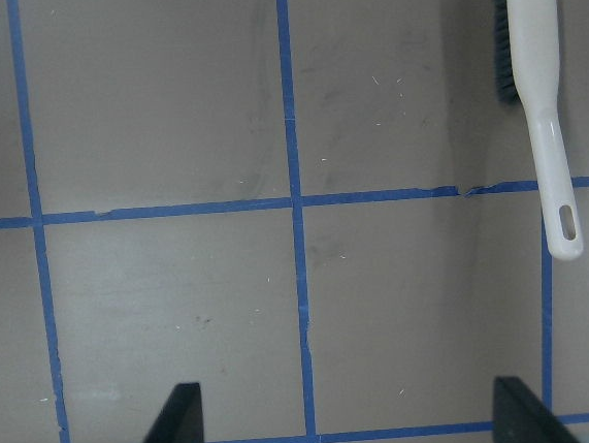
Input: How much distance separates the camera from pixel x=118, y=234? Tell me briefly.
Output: The z-distance from the camera to pixel x=118, y=234 is 45.8 cm.
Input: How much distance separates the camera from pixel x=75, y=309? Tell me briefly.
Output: The z-distance from the camera to pixel x=75, y=309 is 46.8 cm.
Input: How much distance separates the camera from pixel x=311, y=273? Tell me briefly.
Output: The z-distance from the camera to pixel x=311, y=273 is 46.0 cm.
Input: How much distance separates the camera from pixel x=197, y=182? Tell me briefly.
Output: The z-distance from the camera to pixel x=197, y=182 is 45.1 cm.
